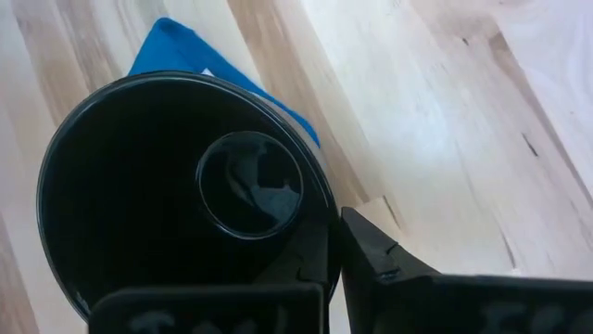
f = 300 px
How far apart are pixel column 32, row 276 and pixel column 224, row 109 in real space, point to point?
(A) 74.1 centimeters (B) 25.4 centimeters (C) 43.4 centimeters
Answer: (B) 25.4 centimeters
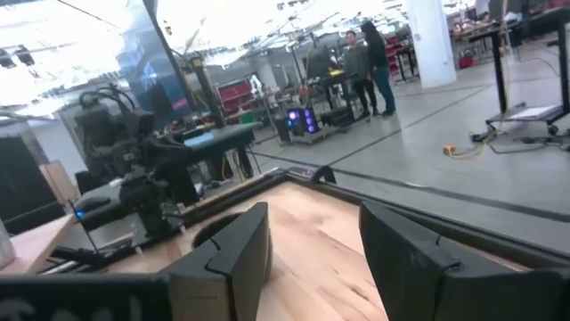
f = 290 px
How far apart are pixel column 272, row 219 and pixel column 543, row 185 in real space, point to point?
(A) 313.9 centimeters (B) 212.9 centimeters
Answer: (B) 212.9 centimeters
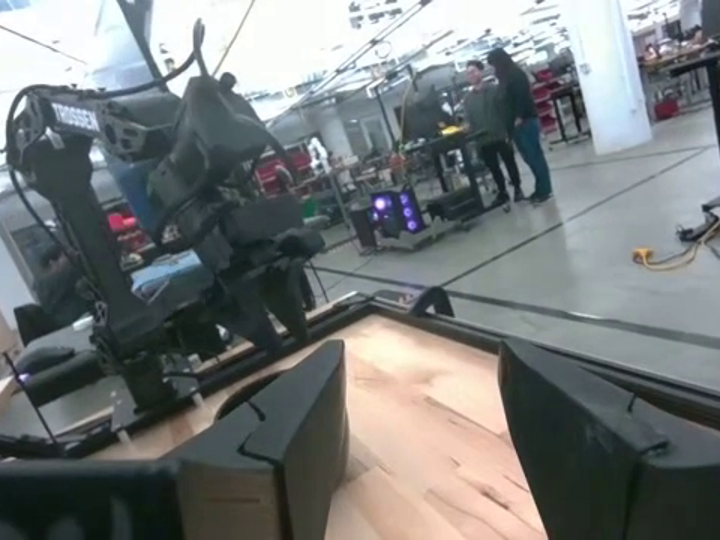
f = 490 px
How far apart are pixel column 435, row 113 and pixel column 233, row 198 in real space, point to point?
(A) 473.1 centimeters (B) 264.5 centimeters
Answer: (A) 473.1 centimeters
